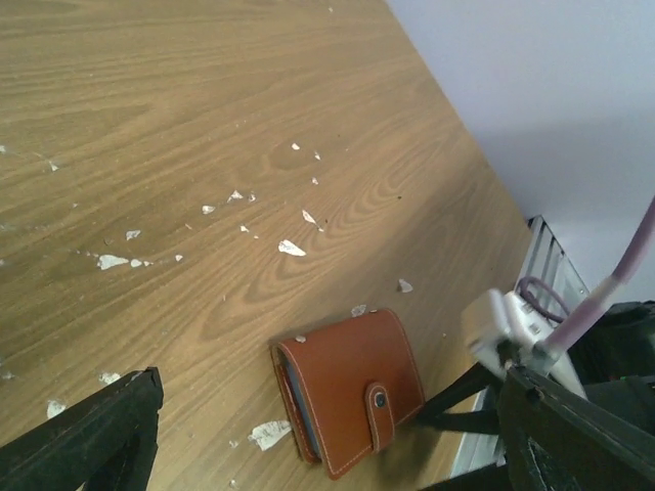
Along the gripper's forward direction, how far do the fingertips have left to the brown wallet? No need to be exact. 117 mm
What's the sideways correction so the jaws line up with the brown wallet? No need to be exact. 14 mm to the right
